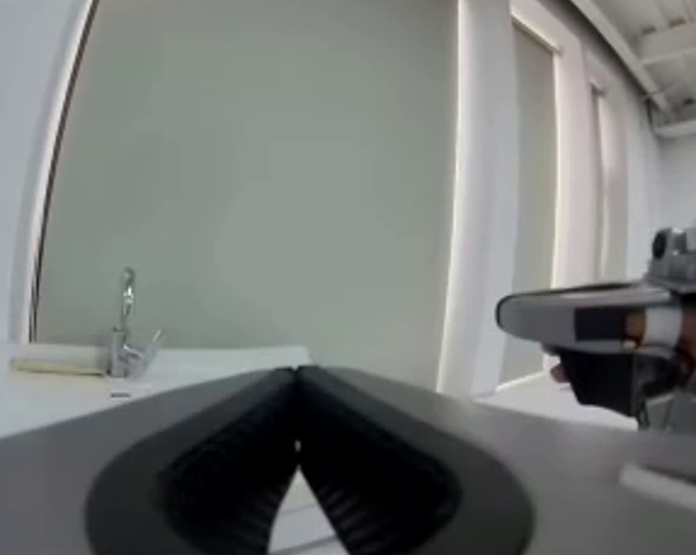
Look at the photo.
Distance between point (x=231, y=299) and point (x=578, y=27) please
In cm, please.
283.9

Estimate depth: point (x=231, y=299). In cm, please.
105.6

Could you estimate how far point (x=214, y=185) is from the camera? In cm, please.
97.4

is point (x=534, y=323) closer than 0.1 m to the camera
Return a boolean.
False

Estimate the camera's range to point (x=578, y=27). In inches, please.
80.1

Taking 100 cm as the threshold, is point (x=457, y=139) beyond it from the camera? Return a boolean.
True

